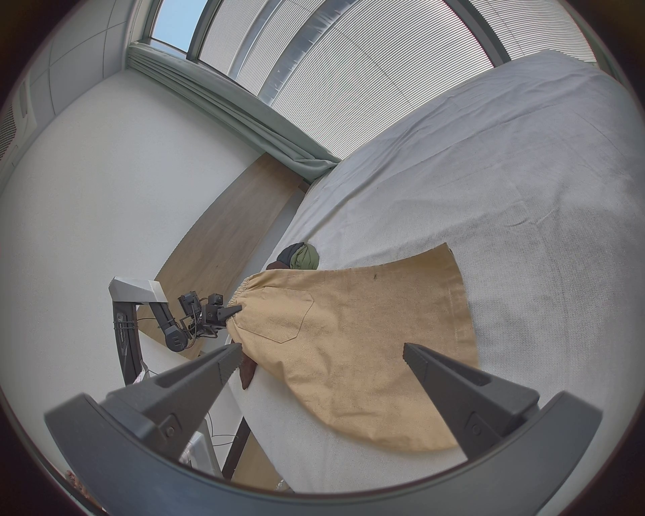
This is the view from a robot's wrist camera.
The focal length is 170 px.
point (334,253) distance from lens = 48.1 cm
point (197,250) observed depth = 84.1 cm
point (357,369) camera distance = 21.7 cm
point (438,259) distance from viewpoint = 21.6 cm
